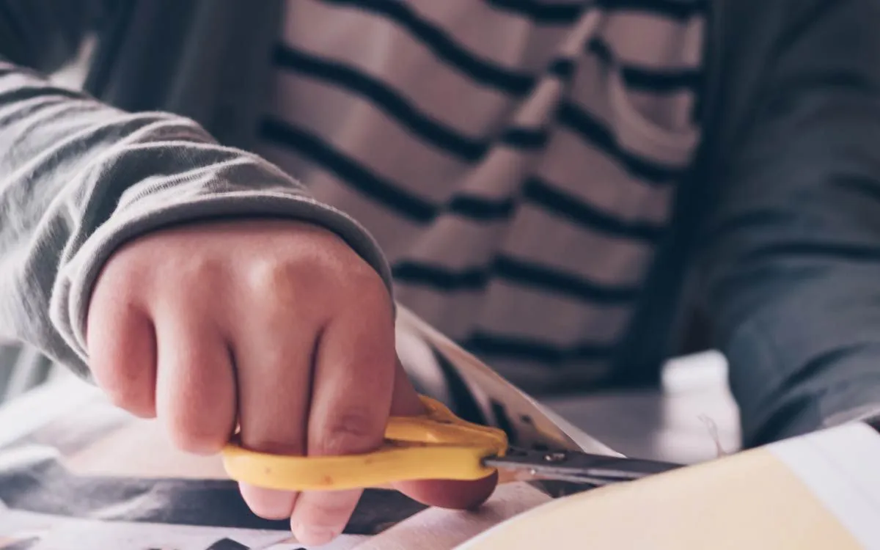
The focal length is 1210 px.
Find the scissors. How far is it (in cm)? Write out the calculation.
Pixel: (430, 459)
Opposite edges: (225, 459), (676, 466)
Size in the image = sqrt((676 - 225)^2 + (466 - 459)^2) = 451 px
Physical size ≈ 11.8 cm
Depth = focal length * physical size / size in the image = 1210 * 11.8 / 451 = 31.7 cm
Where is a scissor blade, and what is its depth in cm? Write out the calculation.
Pixel: (575, 466)
Opposite edges: (483, 461), (678, 466)
Size in the image = sqrt((678 - 483)^2 + (466 - 461)^2) = 195 px
Physical size ≈ 5.3 cm
Depth = focal length * physical size / size in the image = 1210 * 5.3 / 195 = 32.9 cm
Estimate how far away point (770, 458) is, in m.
0.320
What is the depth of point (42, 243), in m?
0.343
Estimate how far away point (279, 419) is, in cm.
29.8
